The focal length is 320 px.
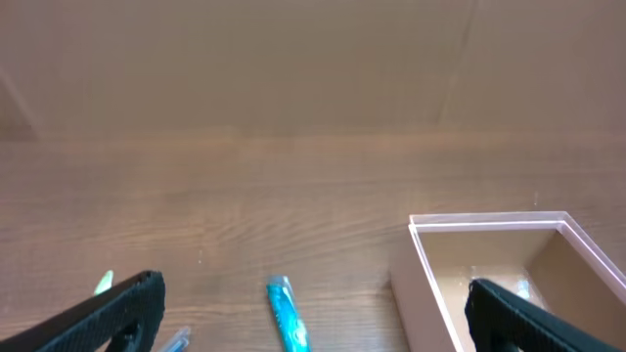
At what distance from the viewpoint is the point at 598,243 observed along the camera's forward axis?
1.535ft

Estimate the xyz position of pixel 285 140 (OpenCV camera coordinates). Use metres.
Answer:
(-0.059, -0.075, 0.650)

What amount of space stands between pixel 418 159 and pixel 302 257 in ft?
1.062

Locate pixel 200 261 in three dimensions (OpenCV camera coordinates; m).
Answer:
(-0.148, 0.110, 0.412)

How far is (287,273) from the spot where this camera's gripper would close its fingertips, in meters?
0.324

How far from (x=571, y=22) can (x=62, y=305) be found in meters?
0.909

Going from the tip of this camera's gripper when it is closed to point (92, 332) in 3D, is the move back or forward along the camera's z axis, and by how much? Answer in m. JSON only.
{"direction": "back", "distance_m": 0.029}

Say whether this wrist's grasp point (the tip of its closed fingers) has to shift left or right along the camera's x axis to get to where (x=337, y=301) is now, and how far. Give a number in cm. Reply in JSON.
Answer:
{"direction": "right", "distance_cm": 2.9}

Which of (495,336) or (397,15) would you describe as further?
(397,15)

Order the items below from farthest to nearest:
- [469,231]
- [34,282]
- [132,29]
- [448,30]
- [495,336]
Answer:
[448,30] → [132,29] → [34,282] → [469,231] → [495,336]

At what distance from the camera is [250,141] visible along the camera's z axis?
0.641 meters

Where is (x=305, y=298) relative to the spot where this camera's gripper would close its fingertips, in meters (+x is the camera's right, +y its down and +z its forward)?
(-0.009, 0.111, 0.283)

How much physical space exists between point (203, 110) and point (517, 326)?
61.3cm

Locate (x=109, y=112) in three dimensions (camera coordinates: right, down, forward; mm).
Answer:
(-380, -119, 584)

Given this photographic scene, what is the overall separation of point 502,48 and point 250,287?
618mm

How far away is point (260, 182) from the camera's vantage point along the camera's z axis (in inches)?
21.36

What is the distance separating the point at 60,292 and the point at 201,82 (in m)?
0.379

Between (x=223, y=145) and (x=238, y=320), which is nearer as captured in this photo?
(x=238, y=320)

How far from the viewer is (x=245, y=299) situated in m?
0.373

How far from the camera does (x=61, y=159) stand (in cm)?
56.6

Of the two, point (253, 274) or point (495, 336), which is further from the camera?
point (253, 274)

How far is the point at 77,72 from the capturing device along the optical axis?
0.534 meters

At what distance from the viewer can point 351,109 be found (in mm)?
643

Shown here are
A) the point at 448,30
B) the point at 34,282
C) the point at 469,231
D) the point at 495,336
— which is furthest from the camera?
the point at 448,30

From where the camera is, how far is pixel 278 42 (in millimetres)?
543

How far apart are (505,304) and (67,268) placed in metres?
0.484

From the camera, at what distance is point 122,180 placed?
531 millimetres
